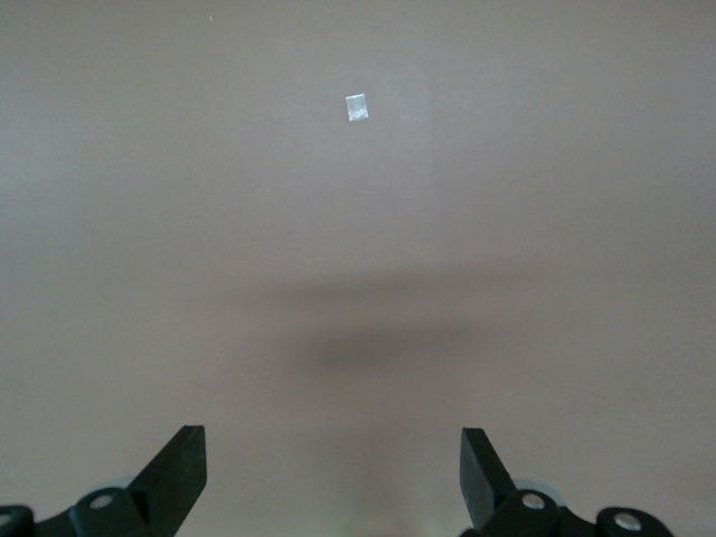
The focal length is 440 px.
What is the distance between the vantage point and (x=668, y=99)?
520 mm

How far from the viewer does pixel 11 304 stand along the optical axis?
24.65 inches

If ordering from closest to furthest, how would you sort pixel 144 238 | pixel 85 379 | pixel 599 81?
pixel 599 81
pixel 144 238
pixel 85 379

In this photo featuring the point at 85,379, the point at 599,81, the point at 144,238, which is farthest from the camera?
the point at 85,379

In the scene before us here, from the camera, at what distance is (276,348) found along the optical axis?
2.024ft

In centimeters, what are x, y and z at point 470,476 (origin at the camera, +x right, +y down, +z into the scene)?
(3.5, 6.5, 13.7)

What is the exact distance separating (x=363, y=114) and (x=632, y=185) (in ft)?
1.154

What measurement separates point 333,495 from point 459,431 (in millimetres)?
218

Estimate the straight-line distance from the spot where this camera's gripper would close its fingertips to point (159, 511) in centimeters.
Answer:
6.4

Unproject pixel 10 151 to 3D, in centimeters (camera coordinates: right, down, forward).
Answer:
(-47.2, -16.4, 57.9)

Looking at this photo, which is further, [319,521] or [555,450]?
[319,521]

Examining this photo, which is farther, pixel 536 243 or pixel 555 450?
pixel 555 450

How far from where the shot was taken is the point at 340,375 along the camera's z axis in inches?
24.41

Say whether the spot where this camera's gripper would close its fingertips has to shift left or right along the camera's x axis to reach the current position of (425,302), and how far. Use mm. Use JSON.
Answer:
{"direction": "right", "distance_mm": 97}

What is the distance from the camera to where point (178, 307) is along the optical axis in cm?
61.3

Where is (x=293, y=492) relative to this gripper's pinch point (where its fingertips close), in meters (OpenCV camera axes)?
(-0.094, 0.277, 0.501)

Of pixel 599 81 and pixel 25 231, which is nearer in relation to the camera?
pixel 599 81

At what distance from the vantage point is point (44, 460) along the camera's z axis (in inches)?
26.75

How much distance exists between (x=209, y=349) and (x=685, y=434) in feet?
2.257

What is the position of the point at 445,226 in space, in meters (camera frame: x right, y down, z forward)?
(0.110, -0.061, 0.567)

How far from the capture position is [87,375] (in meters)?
0.644

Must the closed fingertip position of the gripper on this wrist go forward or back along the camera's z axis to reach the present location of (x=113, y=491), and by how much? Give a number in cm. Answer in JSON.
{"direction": "back", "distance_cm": 5.8}

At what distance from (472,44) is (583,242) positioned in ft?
0.936

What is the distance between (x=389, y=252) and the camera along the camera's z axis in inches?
22.76

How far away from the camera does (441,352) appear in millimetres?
604

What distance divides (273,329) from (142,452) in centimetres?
29.8

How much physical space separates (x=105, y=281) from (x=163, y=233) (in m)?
0.115
